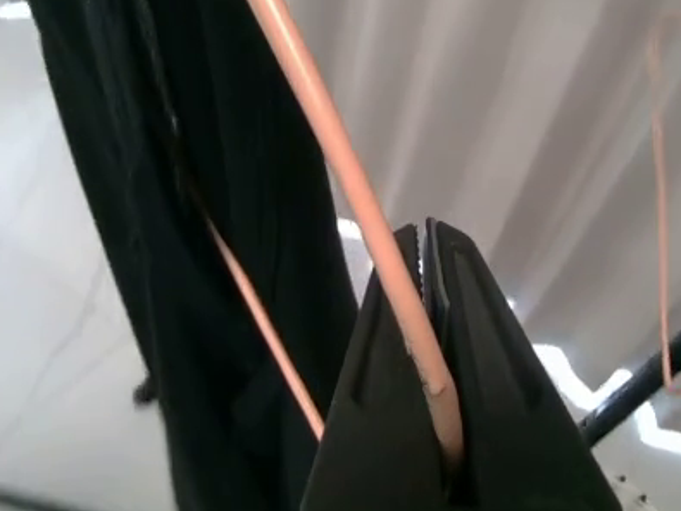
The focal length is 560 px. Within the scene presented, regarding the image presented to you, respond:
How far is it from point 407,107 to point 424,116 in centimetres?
4.7

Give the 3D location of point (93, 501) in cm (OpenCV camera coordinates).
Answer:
(-45.9, 45.8, 106.0)

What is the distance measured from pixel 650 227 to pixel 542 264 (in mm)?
286

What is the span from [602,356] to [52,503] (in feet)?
4.008

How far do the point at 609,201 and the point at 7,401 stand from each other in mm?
1275

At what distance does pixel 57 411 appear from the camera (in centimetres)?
115.3

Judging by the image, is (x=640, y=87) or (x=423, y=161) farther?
(x=423, y=161)

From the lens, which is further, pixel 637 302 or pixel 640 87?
pixel 637 302

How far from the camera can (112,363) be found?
4.031 ft

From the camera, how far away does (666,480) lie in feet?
3.921

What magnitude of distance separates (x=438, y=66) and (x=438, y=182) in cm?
29.0

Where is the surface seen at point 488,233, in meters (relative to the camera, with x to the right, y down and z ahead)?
(0.355, -0.053, 1.317)

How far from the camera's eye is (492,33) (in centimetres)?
103.4

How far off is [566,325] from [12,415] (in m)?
1.235

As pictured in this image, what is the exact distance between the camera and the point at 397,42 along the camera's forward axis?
3.855 feet

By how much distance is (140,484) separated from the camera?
1085 millimetres

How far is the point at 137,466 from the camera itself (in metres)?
1.105

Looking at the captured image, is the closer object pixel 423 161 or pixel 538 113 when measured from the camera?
pixel 538 113

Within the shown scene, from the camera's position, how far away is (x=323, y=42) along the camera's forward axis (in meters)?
1.293

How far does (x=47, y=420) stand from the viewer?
1.139 m

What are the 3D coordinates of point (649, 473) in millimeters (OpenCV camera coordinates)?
(694, 491, 1203)
